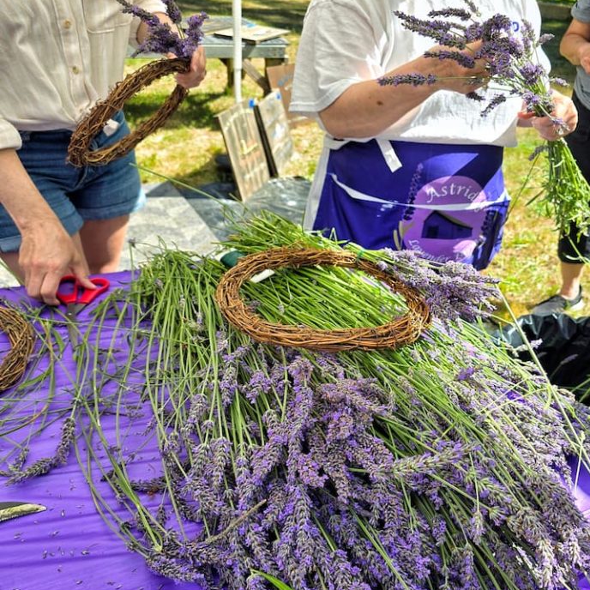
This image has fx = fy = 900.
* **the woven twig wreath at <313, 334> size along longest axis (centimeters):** 31
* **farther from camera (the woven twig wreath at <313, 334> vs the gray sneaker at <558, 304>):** gray sneaker
